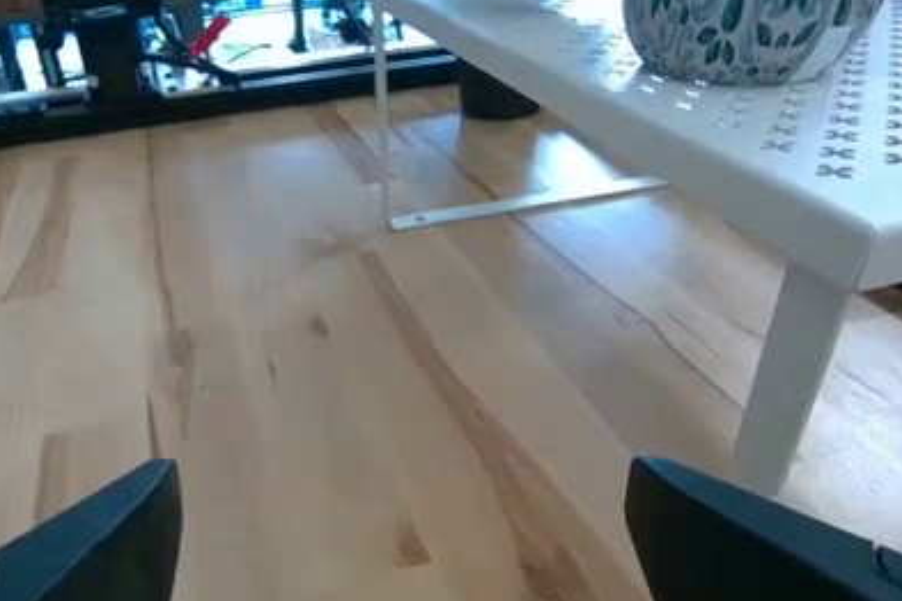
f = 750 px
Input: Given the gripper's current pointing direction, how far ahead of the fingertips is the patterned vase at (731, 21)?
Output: That'd be 10.4 centimetres.
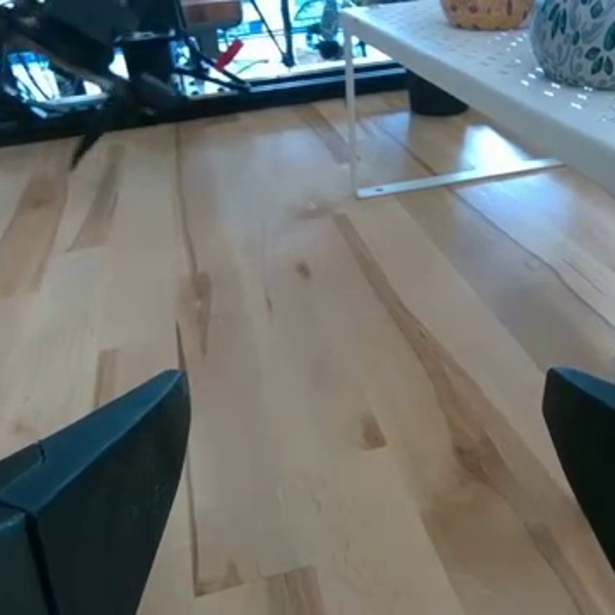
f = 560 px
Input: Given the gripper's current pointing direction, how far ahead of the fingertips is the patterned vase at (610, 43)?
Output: That'd be 10.4 centimetres.
